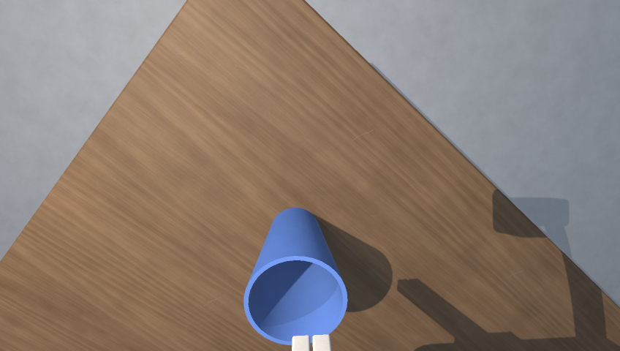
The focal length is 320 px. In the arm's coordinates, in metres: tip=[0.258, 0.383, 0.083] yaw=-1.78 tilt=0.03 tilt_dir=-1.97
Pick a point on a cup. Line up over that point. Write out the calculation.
Cup: pixel (295, 283)
Spot straight below the gripper: (304, 242)
Gap right in the image ≈ -0.009 m
Gap up in the image ≈ -0.051 m
Image right, in the arm's axes = (cos(yaw), sin(yaw)) = (cos(-1.78), sin(-1.78)) = (-0.208, -0.978)
Image up, in the arm's axes = (-sin(yaw), cos(yaw)) = (0.978, -0.208)
Move = gap right · image right + gap up · image up = -0.009 · (-0.208, -0.978) + (-0.051) · (0.978, -0.208) = (-0.048, 0.019) m
Goal = tip + move = (0.258, 0.383) + (-0.048, 0.019) = (0.210, 0.402) m
Length of the move = √((-0.048)² + 0.019²) = 0.052 m
Lined up already (within 0.02 m)? 0.052 ≥ 0.02, so no
